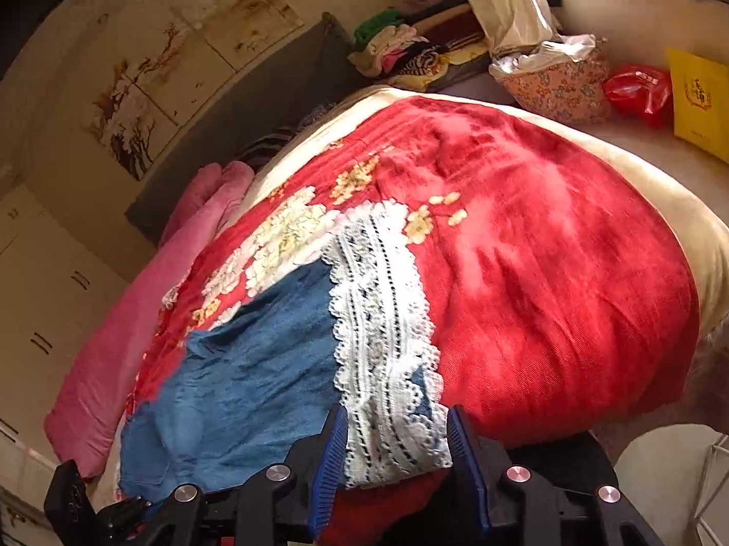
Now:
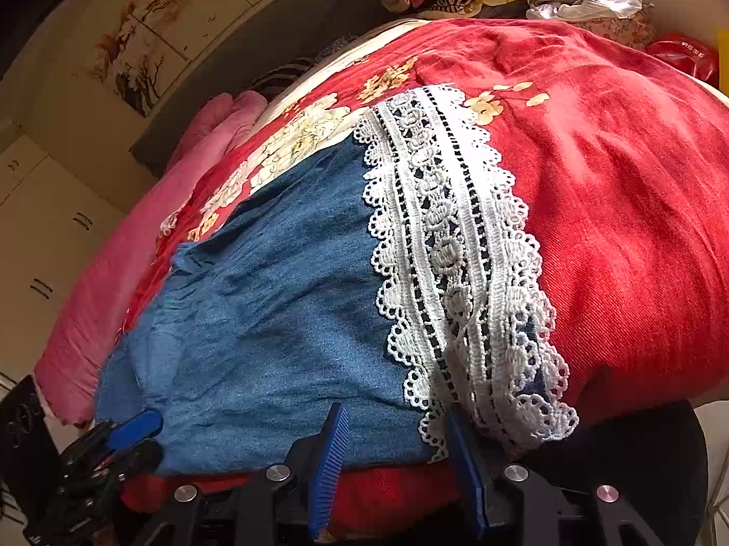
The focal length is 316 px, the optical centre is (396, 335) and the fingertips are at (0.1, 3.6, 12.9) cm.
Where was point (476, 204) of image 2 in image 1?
[397, 317]
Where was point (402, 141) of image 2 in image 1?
[355, 264]
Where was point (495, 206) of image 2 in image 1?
[408, 319]
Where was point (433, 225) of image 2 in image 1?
[371, 332]
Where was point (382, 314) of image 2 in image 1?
[338, 389]
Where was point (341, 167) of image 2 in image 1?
[315, 283]
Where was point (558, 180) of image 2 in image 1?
[457, 298]
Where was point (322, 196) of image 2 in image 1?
[302, 306]
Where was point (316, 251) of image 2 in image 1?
[302, 350]
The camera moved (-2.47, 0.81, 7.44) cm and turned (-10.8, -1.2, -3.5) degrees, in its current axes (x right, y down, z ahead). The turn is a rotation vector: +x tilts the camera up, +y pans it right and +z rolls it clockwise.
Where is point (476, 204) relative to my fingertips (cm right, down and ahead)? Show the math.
In image 1: (397, 317)
Lens distortion: too large to triangulate
Depth ≈ 11.9 cm
Right of the camera ≈ 3.3 cm
Down from the camera ≈ -5.4 cm
Offset = (right, down, depth) − fingertips = (3.3, -5.4, 11.9) − (0.1, 3.6, 12.9) = (3.2, -9.0, -1.0) cm
Would the fingertips close on that exact spot? no
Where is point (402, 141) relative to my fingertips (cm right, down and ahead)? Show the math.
In image 1: (355, 264)
Lens distortion: too large to triangulate
Depth ≈ 15.0 cm
Right of the camera ≈ 0.3 cm
Down from the camera ≈ -10.7 cm
Offset = (right, down, depth) − fingertips = (0.3, -10.7, 15.0) − (0.1, 3.6, 12.9) = (0.2, -14.3, 2.1) cm
Would the fingertips close on that exact spot? no
